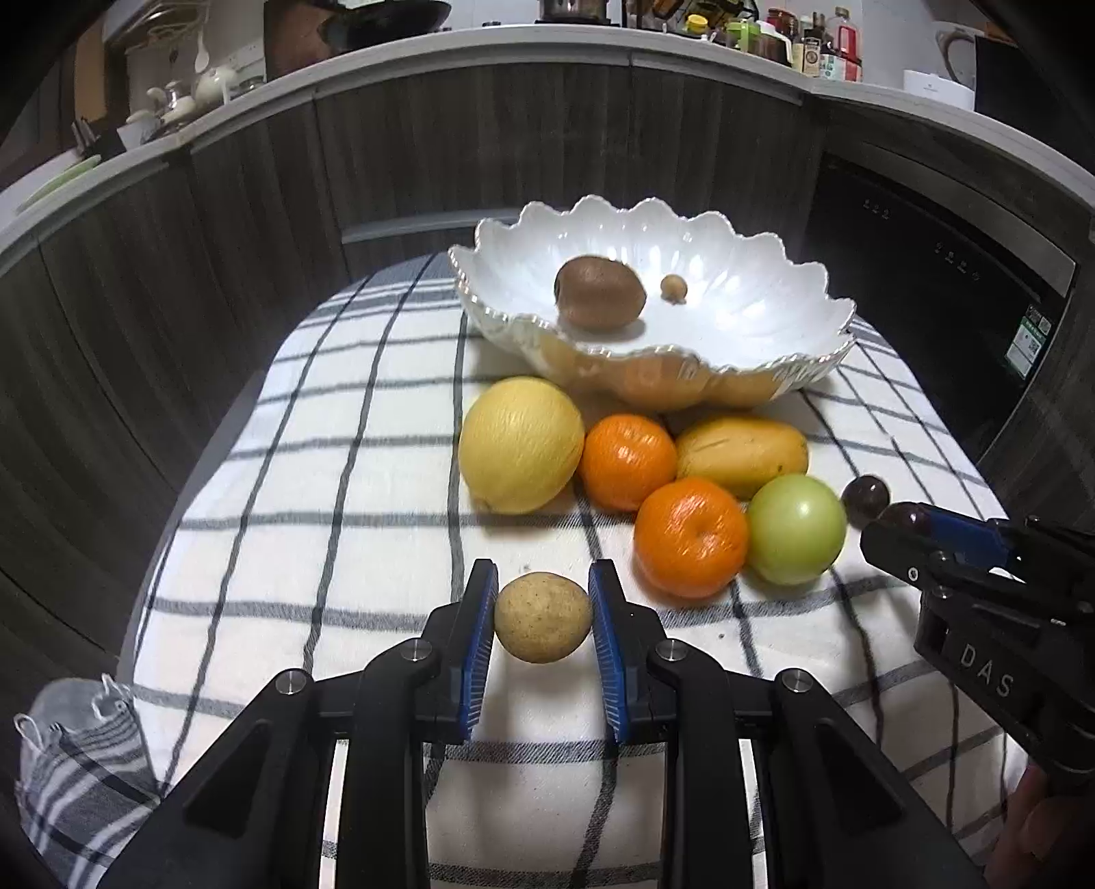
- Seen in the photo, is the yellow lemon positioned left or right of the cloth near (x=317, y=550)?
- Right
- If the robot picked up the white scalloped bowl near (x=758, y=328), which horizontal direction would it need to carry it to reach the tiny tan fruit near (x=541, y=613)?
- Left
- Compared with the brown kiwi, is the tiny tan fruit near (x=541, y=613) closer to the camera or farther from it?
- Closer
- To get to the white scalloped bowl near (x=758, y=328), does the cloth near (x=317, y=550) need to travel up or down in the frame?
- Up
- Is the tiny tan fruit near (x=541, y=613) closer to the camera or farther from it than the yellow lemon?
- Closer
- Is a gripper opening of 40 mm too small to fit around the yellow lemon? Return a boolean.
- True
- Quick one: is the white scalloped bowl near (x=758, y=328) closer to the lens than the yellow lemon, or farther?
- Farther
